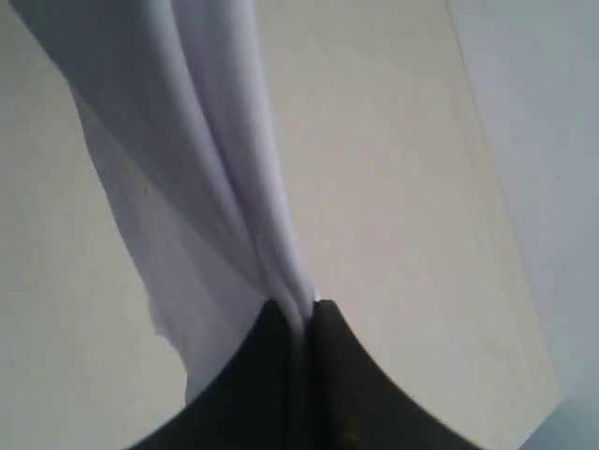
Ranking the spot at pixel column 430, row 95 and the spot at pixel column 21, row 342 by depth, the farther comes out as the spot at pixel column 430, row 95.
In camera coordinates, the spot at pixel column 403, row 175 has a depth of 532 mm.
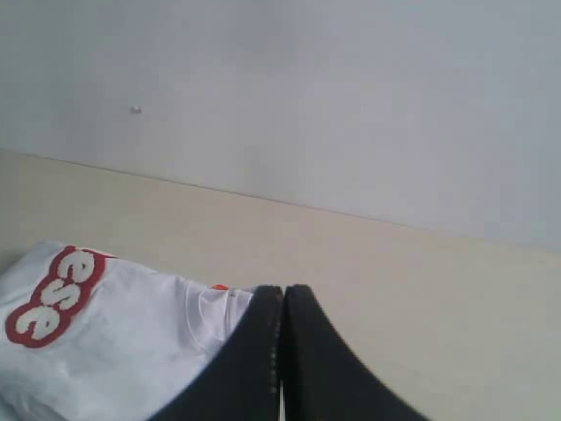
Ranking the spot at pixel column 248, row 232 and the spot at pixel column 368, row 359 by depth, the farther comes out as the spot at pixel column 248, row 232.
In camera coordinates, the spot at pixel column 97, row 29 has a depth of 639 mm.
